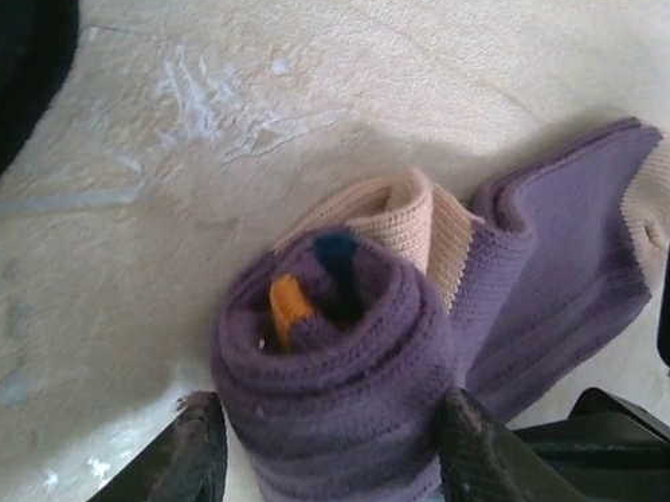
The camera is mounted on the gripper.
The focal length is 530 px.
(1) Estimate the distance from the camera to the purple sock at (341, 361).
Options: 0.15 m | 0.08 m
Solution: 0.08 m
(2) Guess how far the surface at (12, 43) is from the lens.
Options: 0.25 m | 0.10 m | 0.06 m | 0.16 m
Solution: 0.06 m
(3) Compute the depth of the surface at (663, 490) in camera coordinates.
Options: 0.07 m | 0.12 m | 0.04 m | 0.02 m
Solution: 0.12 m
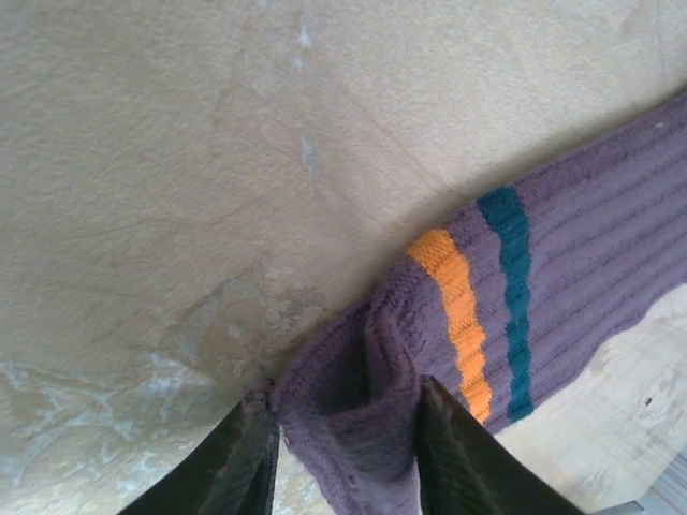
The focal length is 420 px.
(4) Estimate the distance from the camera to the purple sock at (558, 290).
Options: 0.12 m | 0.19 m | 0.30 m
Solution: 0.12 m
(5) Guess how far the surface at (253, 348) is from the lens.
Options: 0.04 m | 0.09 m | 0.18 m | 0.02 m
Solution: 0.09 m
(6) Compute the depth of the surface at (440, 437) in camera coordinates.
Options: 0.04 m | 0.07 m
Solution: 0.07 m
